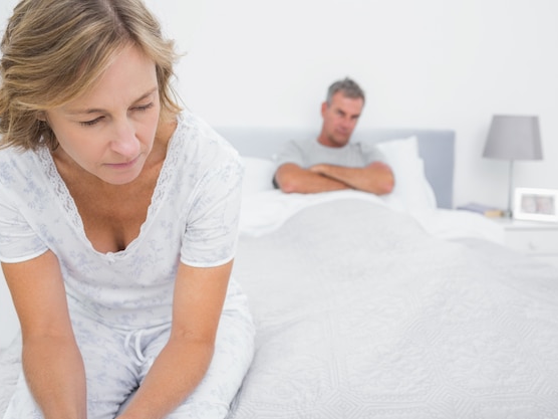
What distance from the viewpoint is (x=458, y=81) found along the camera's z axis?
3.34m

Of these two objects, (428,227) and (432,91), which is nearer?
(428,227)

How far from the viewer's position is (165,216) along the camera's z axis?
107 cm

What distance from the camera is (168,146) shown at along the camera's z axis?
1.07 m

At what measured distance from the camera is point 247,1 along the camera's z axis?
2991mm

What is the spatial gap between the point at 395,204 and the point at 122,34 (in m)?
1.97

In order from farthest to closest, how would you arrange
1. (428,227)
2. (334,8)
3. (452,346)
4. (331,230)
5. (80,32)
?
1. (334,8)
2. (428,227)
3. (331,230)
4. (452,346)
5. (80,32)

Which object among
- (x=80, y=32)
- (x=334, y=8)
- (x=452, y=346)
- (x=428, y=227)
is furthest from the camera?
(x=334, y=8)

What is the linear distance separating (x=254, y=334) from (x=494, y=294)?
1.95ft

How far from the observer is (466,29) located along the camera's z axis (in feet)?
10.8

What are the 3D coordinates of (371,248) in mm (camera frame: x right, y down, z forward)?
(300, 127, 1897)

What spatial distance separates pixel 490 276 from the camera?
157cm

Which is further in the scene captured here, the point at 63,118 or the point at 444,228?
the point at 444,228

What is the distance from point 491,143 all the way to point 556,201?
17.9 inches

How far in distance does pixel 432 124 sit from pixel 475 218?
2.72ft

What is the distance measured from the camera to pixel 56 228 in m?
1.06

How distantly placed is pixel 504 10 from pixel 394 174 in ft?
4.15

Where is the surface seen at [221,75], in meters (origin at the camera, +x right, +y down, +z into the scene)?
(-0.30, -0.69, 3.00)

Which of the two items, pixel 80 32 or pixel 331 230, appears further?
pixel 331 230

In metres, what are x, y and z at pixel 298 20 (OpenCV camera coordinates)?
(0.10, -0.99, 3.07)

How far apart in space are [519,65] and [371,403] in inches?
115

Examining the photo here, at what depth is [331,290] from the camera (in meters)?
1.62

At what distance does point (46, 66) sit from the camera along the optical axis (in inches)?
31.6
